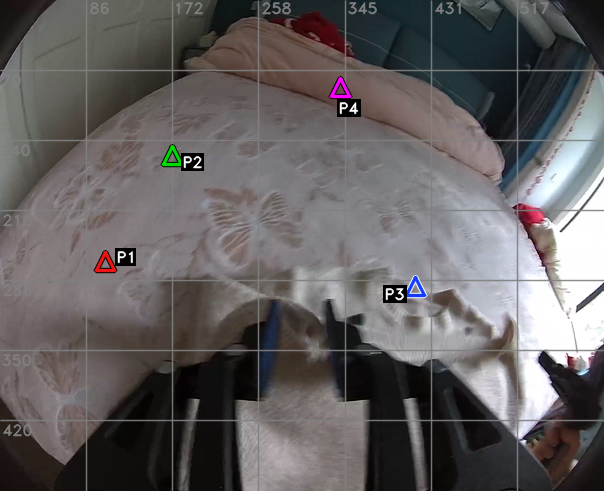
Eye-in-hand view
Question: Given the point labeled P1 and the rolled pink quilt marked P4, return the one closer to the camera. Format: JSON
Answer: {"answer": "point labeled P1"}

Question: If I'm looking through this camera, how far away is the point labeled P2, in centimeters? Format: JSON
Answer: {"answer_cm": 31.3}

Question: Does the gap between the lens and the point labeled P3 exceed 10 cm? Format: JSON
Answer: {"answer": true}

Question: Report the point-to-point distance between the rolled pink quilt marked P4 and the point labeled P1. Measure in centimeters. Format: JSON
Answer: {"answer_cm": 83.5}

